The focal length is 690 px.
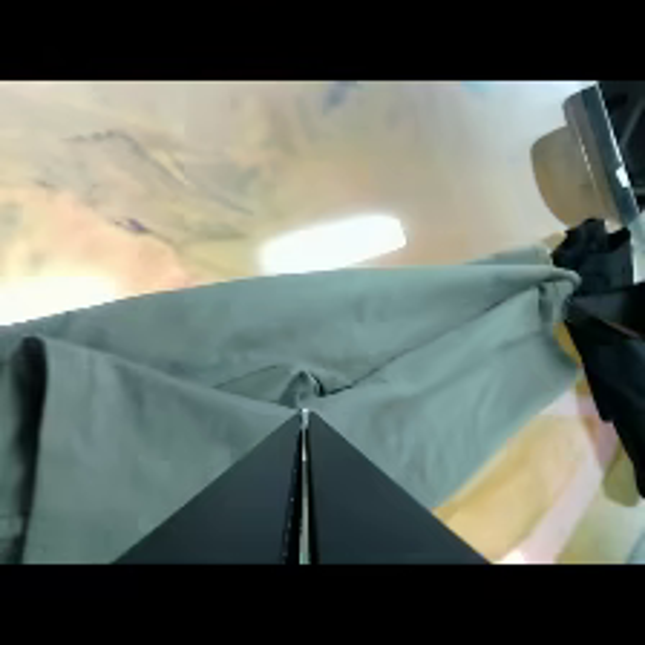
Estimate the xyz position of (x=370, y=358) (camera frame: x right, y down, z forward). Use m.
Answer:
(0.051, 0.018, 0.514)

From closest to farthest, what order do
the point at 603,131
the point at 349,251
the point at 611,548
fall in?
1. the point at 349,251
2. the point at 611,548
3. the point at 603,131

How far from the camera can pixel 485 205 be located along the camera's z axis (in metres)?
0.717

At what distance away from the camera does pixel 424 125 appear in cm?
65.7

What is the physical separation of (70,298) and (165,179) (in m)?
0.102

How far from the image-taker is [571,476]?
0.726 meters

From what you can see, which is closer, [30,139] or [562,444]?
[30,139]

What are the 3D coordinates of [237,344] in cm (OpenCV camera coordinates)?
(-3.9, 0.6, 42.4)

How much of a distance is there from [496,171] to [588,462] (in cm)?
33.7

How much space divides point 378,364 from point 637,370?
0.466 m

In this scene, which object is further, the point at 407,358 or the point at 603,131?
the point at 603,131

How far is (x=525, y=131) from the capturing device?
83.3cm

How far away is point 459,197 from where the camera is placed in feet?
2.229

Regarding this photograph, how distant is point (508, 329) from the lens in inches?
26.19

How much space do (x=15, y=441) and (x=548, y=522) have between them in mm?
524

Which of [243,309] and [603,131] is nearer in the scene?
[243,309]

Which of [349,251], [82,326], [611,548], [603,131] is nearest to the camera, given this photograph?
[82,326]

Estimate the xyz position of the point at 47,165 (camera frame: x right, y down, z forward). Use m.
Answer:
(-0.135, -0.090, 0.367)

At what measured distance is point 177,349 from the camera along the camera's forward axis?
39.4 cm

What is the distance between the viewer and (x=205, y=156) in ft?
1.464

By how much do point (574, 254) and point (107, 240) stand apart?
612 mm

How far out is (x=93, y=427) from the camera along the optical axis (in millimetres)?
349

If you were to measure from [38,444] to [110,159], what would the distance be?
16.7cm
